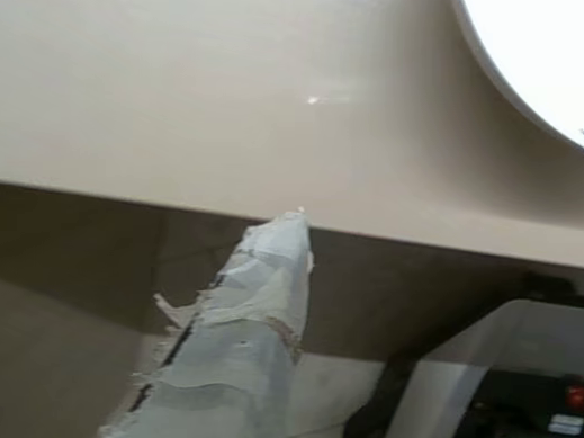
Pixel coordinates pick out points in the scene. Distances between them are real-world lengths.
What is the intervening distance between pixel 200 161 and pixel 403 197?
0.060 meters

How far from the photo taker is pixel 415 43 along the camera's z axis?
0.709 feet

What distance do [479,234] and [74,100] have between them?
0.122 m

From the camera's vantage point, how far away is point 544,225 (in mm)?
221

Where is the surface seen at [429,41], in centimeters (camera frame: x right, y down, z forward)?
(4.1, -5.2, 21.6)

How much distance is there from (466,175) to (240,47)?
0.245 feet

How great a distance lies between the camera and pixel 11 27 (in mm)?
219

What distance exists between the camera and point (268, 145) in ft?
0.722

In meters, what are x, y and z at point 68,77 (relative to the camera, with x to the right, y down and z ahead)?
(-0.060, -0.038, 0.220)

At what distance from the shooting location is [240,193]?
222 mm

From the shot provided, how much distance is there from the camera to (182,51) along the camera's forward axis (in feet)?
0.716

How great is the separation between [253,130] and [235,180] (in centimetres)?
1.6

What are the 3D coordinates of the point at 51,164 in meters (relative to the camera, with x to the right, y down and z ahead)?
(-0.066, -0.014, 0.222)

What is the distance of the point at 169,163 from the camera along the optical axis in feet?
0.726

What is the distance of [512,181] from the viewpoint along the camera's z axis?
219 millimetres

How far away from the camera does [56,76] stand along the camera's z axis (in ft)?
0.722

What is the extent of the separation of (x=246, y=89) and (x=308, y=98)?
0.058 ft
